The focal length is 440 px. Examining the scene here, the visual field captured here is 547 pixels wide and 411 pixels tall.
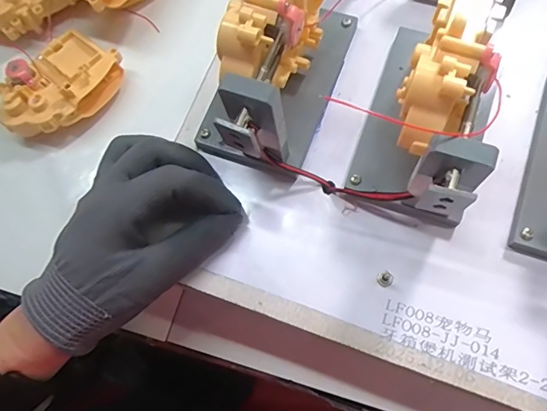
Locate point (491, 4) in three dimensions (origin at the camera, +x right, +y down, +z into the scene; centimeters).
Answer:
(10.6, -9.8, 21.4)

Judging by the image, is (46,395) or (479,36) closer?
(479,36)

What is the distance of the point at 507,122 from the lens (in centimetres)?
27.6

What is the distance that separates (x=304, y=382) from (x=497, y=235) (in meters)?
0.162

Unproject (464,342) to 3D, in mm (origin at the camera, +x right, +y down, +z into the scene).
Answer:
(104, 75, 238)

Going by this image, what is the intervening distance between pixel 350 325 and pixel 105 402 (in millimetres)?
378

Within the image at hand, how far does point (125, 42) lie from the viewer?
0.407 metres

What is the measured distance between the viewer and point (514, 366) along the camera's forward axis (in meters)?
0.232

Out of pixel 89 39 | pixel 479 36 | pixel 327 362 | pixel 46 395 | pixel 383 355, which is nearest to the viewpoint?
pixel 479 36

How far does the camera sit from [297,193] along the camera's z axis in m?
0.275

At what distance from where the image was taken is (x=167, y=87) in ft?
1.370

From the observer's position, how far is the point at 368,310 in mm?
249

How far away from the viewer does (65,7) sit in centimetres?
40.2

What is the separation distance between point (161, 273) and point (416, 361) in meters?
0.149

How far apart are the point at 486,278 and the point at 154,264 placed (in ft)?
0.614

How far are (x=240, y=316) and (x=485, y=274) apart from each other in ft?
0.584

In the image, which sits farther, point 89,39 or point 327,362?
point 89,39

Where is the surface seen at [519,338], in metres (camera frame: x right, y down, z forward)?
(0.133, 0.072, 0.237)

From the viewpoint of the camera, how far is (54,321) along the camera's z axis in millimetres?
242

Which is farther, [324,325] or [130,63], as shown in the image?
[130,63]

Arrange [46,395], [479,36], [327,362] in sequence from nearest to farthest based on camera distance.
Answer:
[479,36] → [46,395] → [327,362]

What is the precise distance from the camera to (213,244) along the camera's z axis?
0.260 metres
